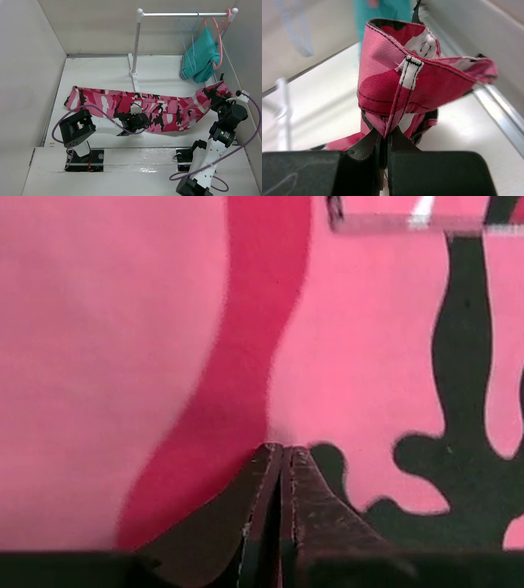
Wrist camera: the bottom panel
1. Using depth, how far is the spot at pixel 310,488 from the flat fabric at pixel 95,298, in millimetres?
68 millimetres
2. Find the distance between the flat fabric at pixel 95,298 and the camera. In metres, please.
0.135 metres
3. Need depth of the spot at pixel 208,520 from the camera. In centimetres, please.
9.3 centimetres
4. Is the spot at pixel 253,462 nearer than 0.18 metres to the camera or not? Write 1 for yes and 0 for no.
1
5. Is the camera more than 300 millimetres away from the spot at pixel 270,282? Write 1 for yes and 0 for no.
0
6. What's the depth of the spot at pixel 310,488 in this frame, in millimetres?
107 millimetres
